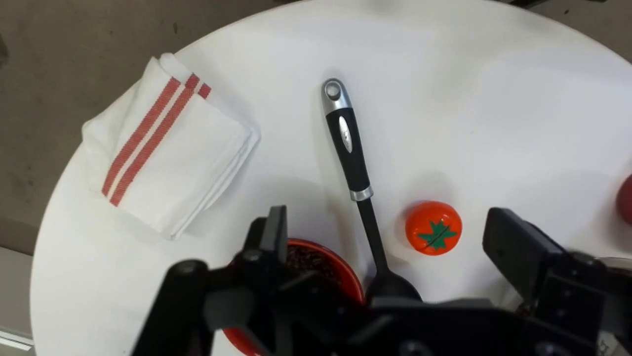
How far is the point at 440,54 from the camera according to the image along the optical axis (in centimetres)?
37.4

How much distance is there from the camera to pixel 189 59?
0.39 metres

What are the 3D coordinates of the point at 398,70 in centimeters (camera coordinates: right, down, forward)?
(8.6, -11.3, 38.0)

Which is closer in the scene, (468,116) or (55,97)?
(468,116)

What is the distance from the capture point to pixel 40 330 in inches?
19.03

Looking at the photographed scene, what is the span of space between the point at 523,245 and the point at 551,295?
42mm

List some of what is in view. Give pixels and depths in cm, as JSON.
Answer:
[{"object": "white tea towel", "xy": [184, 162], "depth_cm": 36.7}]

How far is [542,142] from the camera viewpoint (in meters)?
0.39

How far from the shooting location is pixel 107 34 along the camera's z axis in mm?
1122

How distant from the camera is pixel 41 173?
127.2 centimetres

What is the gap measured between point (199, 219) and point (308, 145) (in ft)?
0.52

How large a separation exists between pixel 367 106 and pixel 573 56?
212mm

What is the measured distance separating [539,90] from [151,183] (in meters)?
0.41

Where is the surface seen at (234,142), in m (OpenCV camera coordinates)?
(-0.085, -0.038, 0.376)

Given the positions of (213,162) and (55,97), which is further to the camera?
(55,97)

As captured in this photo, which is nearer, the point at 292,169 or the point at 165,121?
the point at 165,121

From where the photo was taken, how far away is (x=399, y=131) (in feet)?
1.30

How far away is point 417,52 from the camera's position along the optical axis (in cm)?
37.5
